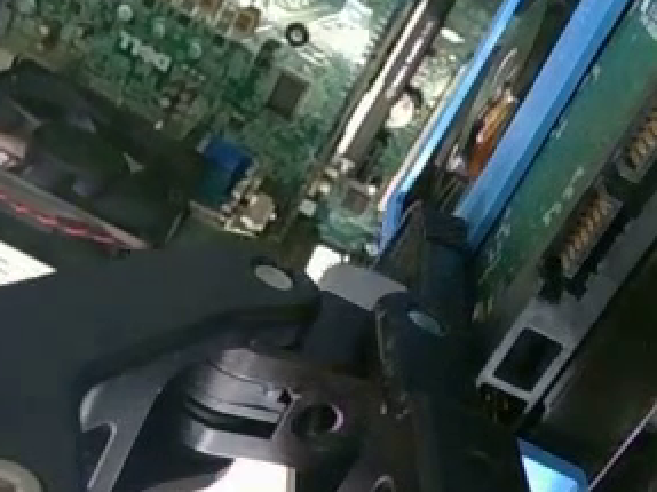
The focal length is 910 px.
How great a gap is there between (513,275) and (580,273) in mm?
13

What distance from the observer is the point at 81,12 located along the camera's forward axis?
46.9 cm

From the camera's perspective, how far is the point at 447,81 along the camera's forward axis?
0.447m

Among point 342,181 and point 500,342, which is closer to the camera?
point 500,342

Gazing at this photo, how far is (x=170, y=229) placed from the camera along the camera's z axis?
0.388m

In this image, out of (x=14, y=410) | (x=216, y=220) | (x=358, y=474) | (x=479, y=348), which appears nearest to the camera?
(x=14, y=410)

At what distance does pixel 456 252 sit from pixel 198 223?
309 mm

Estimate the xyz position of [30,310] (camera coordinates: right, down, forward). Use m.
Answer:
(-0.028, 0.006, 0.090)

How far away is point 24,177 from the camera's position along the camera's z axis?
0.355 m

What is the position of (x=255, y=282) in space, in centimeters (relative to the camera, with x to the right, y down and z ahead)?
(-0.8, 0.5, 11.0)

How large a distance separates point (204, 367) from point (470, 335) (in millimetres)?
38

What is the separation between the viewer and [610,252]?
11.0 cm

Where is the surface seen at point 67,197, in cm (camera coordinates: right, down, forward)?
(-9.5, -1.7, 35.7)

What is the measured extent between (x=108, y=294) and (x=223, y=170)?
37.8 centimetres

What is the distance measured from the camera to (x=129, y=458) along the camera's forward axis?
3.97 inches

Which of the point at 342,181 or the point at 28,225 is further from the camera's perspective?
the point at 342,181

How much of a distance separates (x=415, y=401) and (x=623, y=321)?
0.112ft

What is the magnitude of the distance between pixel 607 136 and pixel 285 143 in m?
0.372

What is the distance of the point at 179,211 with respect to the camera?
40.3 cm

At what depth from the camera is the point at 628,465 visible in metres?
0.120

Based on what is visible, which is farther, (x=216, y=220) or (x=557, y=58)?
(x=216, y=220)

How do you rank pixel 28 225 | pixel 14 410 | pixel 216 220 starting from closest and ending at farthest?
1. pixel 14 410
2. pixel 28 225
3. pixel 216 220

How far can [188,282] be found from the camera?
0.105 meters
